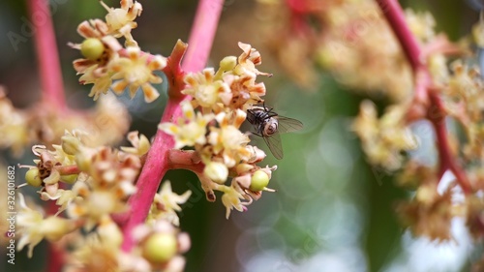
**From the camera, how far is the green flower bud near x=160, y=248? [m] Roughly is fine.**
0.10 metres

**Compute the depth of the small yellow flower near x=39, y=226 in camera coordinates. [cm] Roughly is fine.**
12 centimetres

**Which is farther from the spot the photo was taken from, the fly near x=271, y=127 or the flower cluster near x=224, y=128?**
the fly

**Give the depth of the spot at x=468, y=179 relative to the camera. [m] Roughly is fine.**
0.17 metres

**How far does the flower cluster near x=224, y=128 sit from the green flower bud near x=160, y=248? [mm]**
22 millimetres

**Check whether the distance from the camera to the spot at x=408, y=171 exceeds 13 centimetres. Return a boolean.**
true

